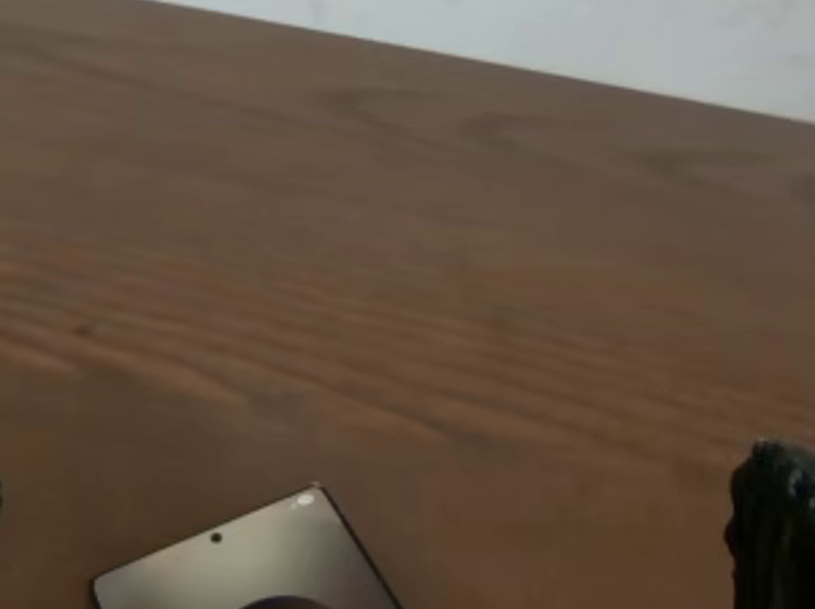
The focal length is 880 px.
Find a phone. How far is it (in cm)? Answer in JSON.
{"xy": [263, 594], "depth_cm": 24.6}
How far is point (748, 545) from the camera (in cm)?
9.4
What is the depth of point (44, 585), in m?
0.248
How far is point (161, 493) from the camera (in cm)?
28.0
